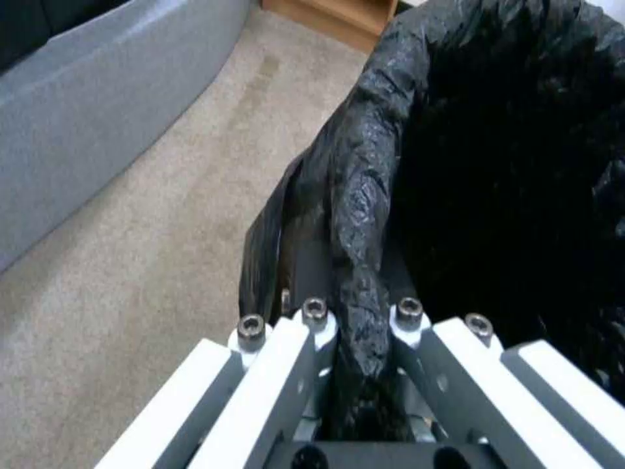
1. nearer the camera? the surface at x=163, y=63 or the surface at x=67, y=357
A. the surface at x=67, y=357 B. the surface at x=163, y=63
A.
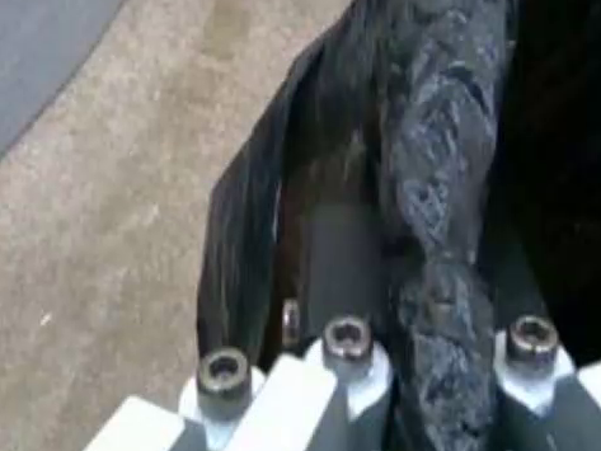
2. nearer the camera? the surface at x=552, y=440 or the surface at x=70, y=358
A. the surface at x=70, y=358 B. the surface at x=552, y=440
B.
